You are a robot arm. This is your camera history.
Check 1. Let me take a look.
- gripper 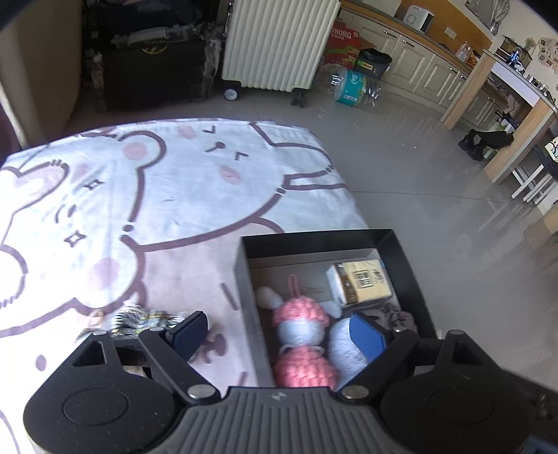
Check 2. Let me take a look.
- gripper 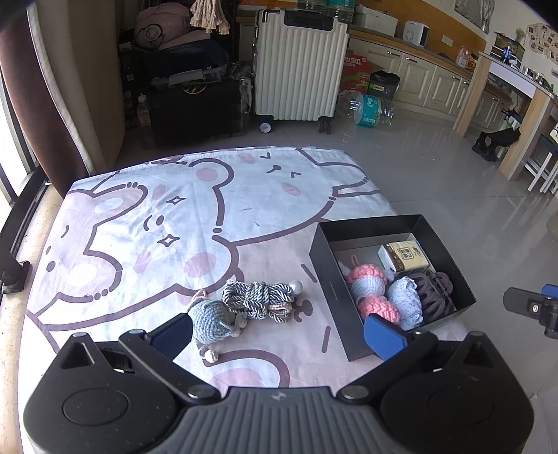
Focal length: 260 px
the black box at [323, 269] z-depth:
35 centimeters
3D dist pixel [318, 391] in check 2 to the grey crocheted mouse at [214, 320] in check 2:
23 centimeters
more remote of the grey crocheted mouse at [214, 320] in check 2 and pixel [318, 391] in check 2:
the grey crocheted mouse at [214, 320] in check 2
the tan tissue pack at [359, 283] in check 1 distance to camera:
30 centimeters
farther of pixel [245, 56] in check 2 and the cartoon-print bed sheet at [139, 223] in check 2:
pixel [245, 56] in check 2
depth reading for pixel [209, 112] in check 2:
83 centimeters
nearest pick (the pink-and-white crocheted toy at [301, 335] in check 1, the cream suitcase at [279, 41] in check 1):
the pink-and-white crocheted toy
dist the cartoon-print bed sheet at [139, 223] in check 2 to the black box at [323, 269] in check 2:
32 centimeters
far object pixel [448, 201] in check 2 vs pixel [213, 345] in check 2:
pixel [448, 201] in check 2
